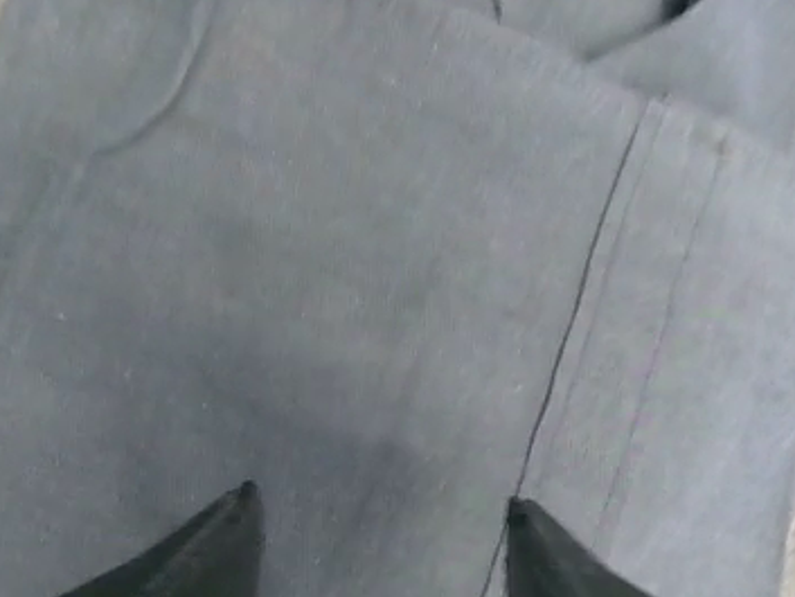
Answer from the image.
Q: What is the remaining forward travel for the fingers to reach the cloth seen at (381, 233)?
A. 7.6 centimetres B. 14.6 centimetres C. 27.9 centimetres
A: A
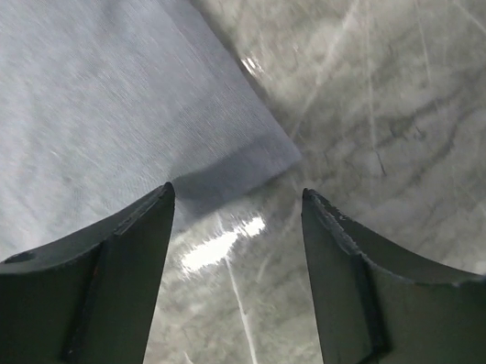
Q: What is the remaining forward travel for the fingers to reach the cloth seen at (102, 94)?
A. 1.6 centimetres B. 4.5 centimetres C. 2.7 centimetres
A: C
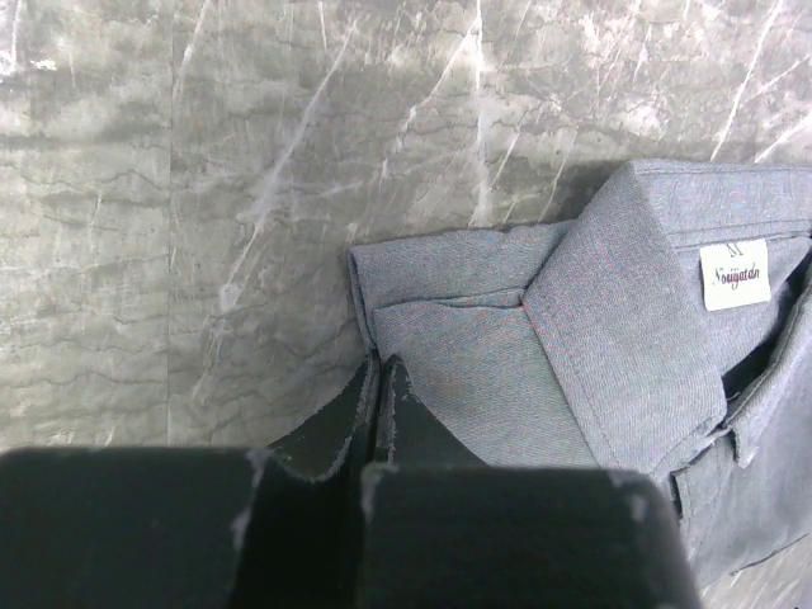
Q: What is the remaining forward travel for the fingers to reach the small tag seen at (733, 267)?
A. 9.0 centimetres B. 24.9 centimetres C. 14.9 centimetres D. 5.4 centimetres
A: D
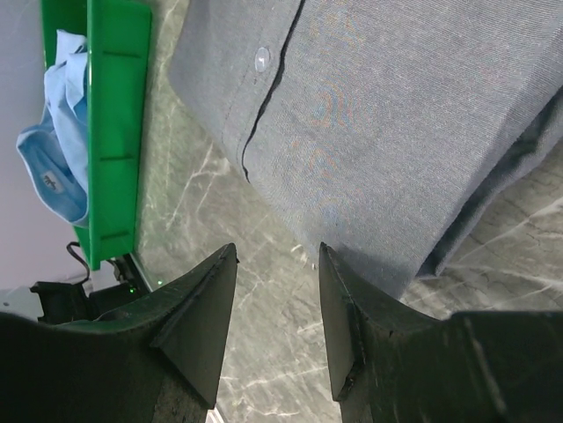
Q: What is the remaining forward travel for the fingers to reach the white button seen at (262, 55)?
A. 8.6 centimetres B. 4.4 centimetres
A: A
